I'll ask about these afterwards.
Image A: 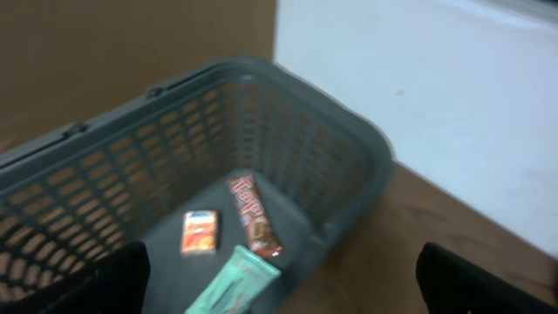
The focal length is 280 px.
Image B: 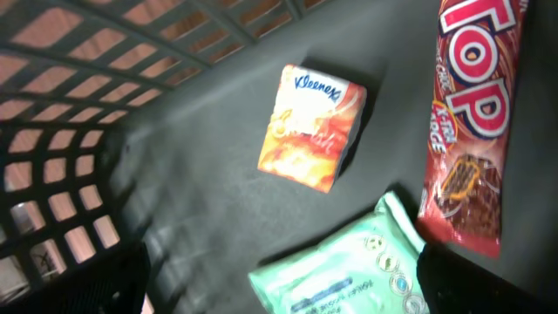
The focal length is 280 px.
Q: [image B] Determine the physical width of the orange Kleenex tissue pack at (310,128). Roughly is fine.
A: 54mm
